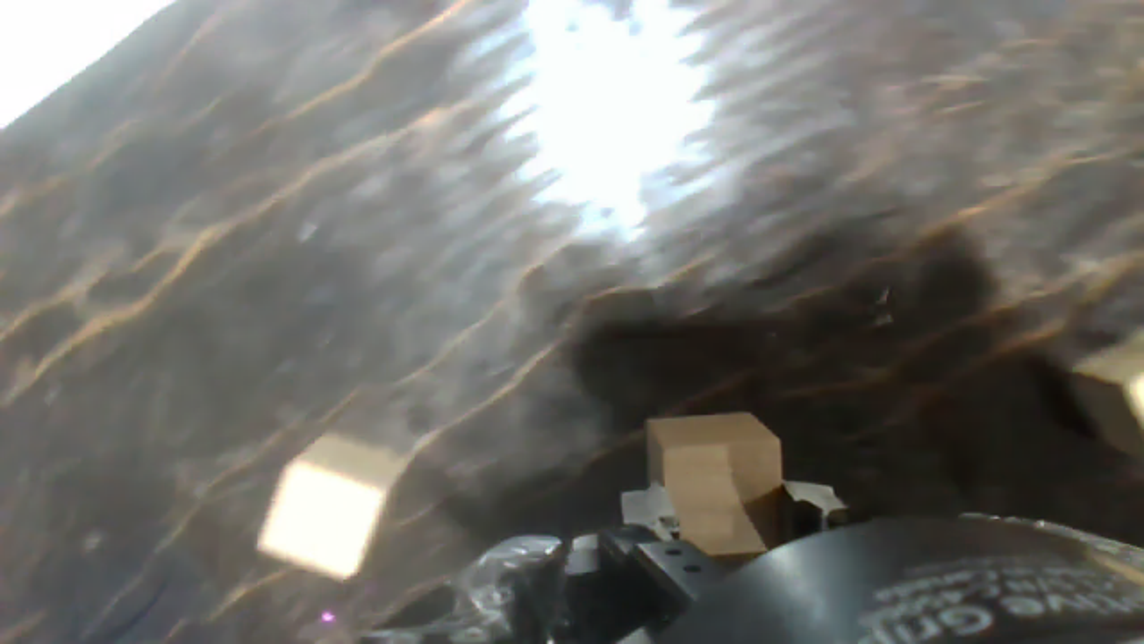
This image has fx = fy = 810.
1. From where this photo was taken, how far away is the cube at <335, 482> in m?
Roughly 0.245 m.
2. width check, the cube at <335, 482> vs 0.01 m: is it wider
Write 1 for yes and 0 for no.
1
